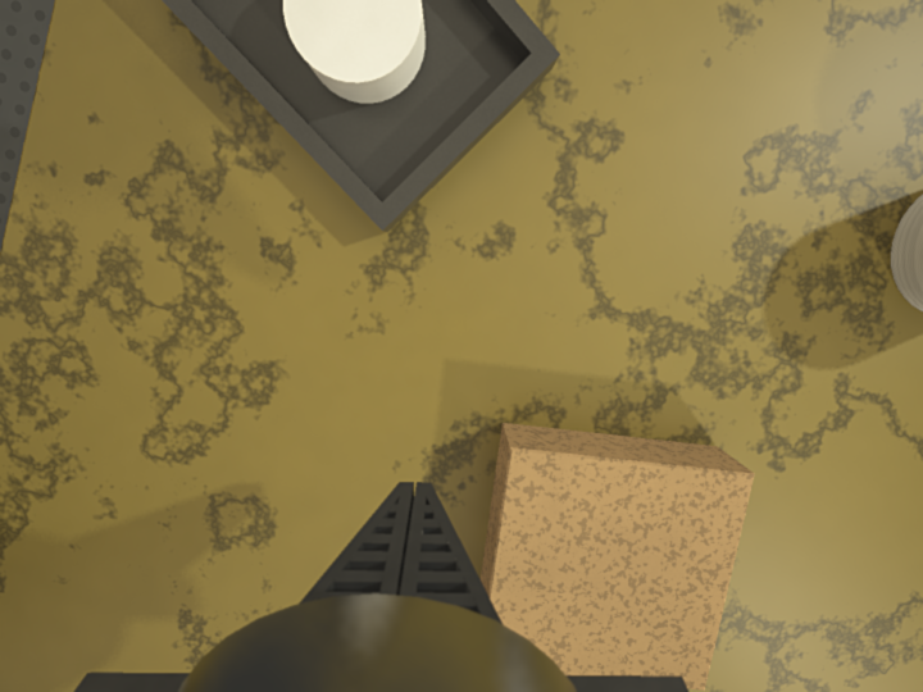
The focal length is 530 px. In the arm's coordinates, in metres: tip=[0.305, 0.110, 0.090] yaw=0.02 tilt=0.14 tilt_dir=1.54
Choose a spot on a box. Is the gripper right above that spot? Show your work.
Box: at (614, 549)
Where the gripper would land: (425, 424)
Error right in the image: about 0.071 m
Error up in the image: about -0.037 m
Image right, in the arm's axes = (cos(yaw), sin(yaw)) = (cos(0.02), sin(0.02)) = (1.000, 0.020)
Image up, in the arm's axes = (-sin(yaw), cos(yaw)) = (-0.020, 1.000)
Move = error right * image right + error up * image up = 0.071 * (1.000, 0.020) + (-0.037) * (-0.020, 1.000) = (0.072, -0.036) m
Goal = tip + move = (0.305, 0.110) + (0.072, -0.036) = (0.377, 0.074) m
Length of the move = sqrt(0.072^2 + (-0.036)^2) = 0.080 m
Lined up (within 0.02 m)? 0.080 >= 0.02, so no
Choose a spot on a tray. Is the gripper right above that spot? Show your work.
Tray: at (398, 122)
Where the gripper would land: (425, 424)
Error right in the image: about -0.011 m
Error up in the image: about 0.116 m
Image right, in the arm's axes = (cos(yaw), sin(yaw)) = (cos(0.02), sin(0.02)) = (1.000, 0.020)
Image up, in the arm's axes = (-sin(yaw), cos(yaw)) = (-0.020, 1.000)
Move = error right * image right + error up * image up = -0.011 * (1.000, 0.020) + 0.116 * (-0.020, 1.000) = (-0.013, 0.116) m
Goal = tip + move = (0.305, 0.110) + (-0.013, 0.116) = (0.292, 0.226) m
Length of the move = sqrt((-0.013)^2 + 0.116^2) = 0.117 m
Lined up (within 0.02 m)? 0.117 >= 0.02, so no
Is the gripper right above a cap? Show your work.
Cap: at (359, 44)
Where the gripper would land: (425, 424)
Error right in the image: about -0.020 m
Error up in the image: about 0.133 m
Image right, in the arm's axes = (cos(yaw), sin(yaw)) = (cos(0.02), sin(0.02)) = (1.000, 0.020)
Image up, in the arm's axes = (-sin(yaw), cos(yaw)) = (-0.020, 1.000)
Move = error right * image right + error up * image up = -0.020 * (1.000, 0.020) + 0.133 * (-0.020, 1.000) = (-0.023, 0.133) m
Goal = tip + move = (0.305, 0.110) + (-0.023, 0.133) = (0.282, 0.243) m
Length of the move = sqrt((-0.023)^2 + 0.133^2) = 0.135 m
Lined up (within 0.02 m)? 0.135 >= 0.02, so no
